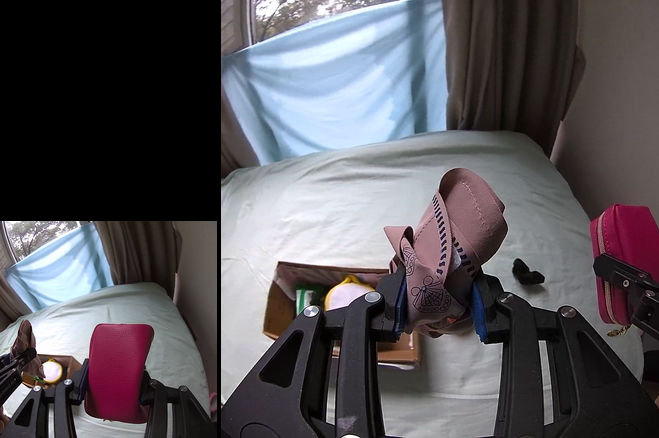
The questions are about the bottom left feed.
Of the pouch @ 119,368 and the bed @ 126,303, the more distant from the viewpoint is the bed.
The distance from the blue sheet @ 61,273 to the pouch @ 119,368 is 1.059m.
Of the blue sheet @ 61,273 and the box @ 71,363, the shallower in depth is the box.
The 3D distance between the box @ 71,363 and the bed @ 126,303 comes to 0.461m.
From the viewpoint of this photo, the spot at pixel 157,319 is 0.497m away.
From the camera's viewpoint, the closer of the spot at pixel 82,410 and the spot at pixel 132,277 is the spot at pixel 82,410.
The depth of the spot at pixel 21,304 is 0.950m.
